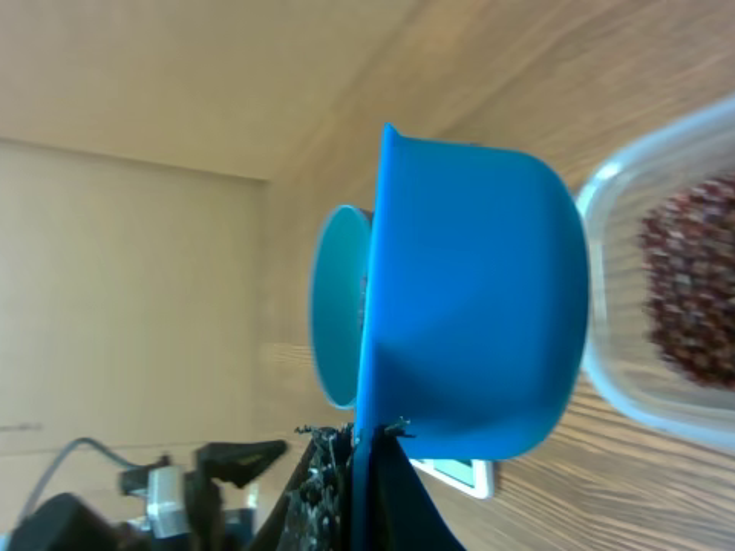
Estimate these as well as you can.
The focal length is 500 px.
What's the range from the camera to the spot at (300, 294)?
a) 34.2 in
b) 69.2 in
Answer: a)
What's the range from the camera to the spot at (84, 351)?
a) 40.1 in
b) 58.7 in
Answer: a)
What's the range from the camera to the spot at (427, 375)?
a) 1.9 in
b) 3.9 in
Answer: b)
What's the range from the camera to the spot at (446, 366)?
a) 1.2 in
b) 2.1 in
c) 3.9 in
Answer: c)
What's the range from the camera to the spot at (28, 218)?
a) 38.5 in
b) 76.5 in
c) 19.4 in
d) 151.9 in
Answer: a)
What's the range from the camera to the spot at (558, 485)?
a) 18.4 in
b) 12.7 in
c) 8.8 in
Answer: b)
